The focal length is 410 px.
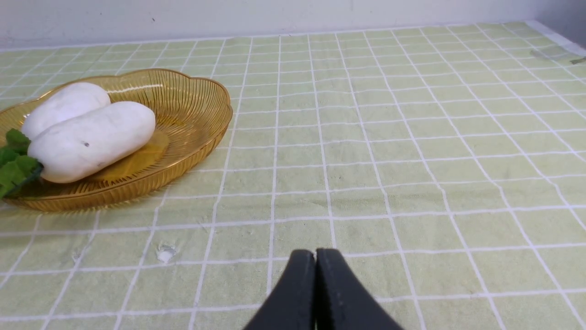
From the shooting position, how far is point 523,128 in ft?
1.446

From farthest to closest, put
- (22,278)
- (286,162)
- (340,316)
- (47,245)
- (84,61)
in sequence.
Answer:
(84,61) > (286,162) > (47,245) > (22,278) > (340,316)

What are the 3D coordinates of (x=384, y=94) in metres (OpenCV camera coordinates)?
(0.104, -0.098, 0.521)

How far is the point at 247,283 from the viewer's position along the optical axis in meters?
0.288

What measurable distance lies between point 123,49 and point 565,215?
0.679 meters

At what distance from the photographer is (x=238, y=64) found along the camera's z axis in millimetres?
627

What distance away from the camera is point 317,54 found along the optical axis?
0.645 m

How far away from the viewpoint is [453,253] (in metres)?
0.303

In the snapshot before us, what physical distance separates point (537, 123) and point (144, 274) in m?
0.413

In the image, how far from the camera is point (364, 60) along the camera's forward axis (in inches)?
24.33

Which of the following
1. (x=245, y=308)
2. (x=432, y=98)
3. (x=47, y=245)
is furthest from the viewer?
(x=432, y=98)

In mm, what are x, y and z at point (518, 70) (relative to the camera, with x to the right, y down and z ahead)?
(292, -138, 562)

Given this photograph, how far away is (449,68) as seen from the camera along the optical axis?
575 mm

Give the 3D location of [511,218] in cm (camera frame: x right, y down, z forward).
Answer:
(16.5, 3.6, 32.9)

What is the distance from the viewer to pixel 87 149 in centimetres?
36.0

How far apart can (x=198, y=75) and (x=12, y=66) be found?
321 mm

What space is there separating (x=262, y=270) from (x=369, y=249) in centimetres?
8.0

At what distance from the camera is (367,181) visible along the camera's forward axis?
1.234ft

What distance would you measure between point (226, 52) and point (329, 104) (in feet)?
0.832

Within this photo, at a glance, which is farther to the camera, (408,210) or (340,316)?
(408,210)

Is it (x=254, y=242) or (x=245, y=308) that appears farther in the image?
(x=254, y=242)

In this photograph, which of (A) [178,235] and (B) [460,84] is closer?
(A) [178,235]
